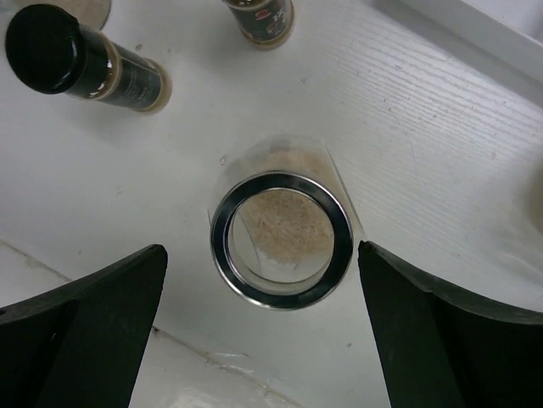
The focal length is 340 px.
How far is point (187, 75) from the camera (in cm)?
25.5
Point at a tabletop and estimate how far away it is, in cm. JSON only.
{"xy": [441, 170], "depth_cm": 24.3}
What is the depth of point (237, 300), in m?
0.278
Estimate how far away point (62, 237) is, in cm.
29.0
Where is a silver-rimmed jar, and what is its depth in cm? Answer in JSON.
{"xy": [282, 228], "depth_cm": 25.1}
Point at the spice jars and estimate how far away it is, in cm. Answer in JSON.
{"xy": [111, 76], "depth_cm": 18.8}
